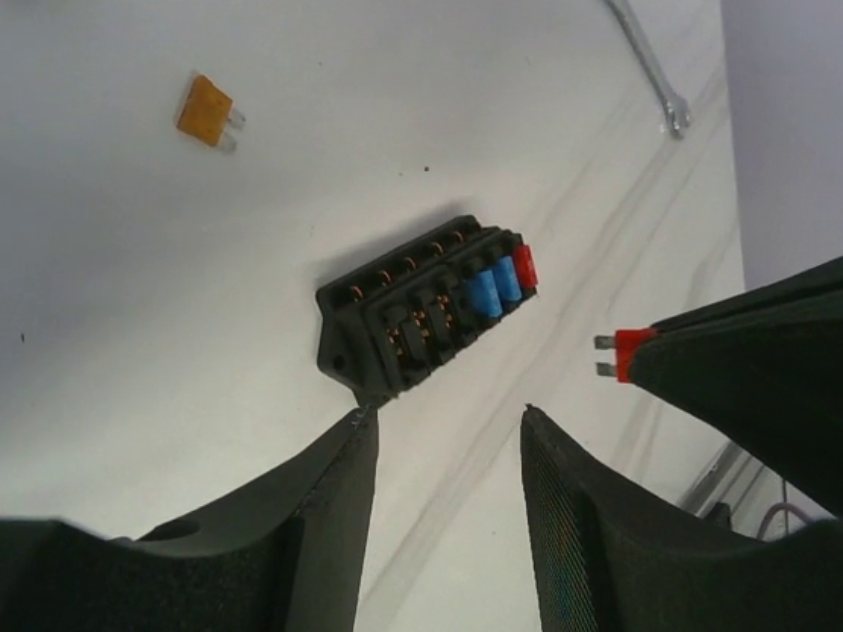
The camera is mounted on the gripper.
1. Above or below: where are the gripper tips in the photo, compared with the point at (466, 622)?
above
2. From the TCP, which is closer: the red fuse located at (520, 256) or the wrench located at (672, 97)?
red fuse
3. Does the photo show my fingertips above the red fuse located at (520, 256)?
no
